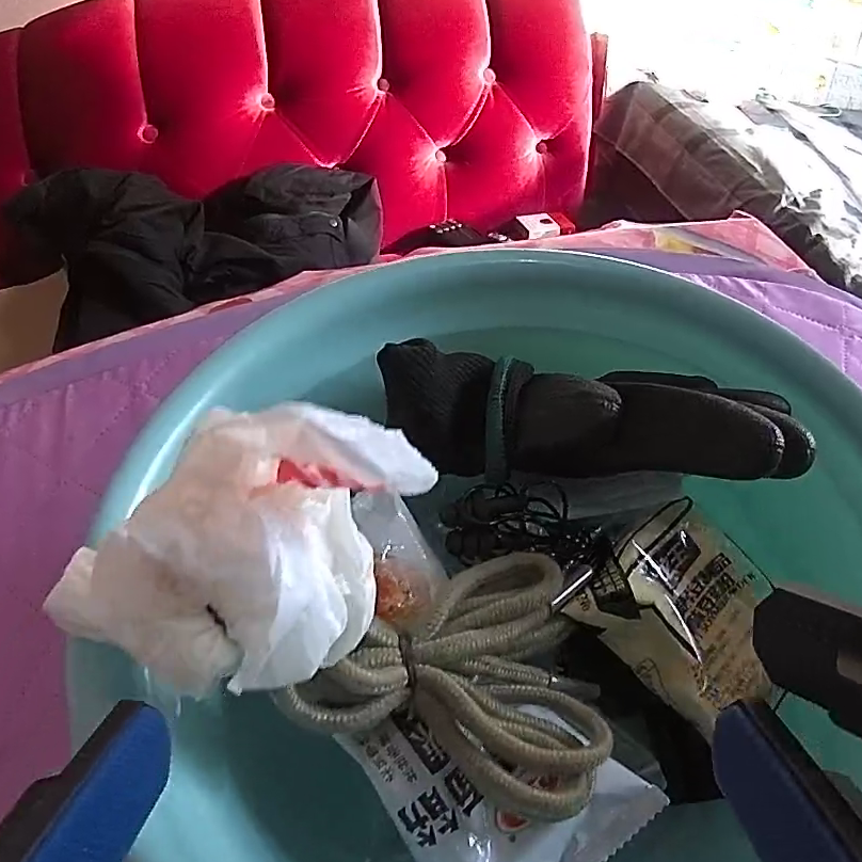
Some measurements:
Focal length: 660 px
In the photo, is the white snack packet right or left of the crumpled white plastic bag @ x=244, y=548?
Right.
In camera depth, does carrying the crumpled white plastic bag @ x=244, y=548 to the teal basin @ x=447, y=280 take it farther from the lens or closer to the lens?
Farther.
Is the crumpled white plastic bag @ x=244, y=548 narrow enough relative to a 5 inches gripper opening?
Yes.
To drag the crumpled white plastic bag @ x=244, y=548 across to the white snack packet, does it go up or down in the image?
Down.
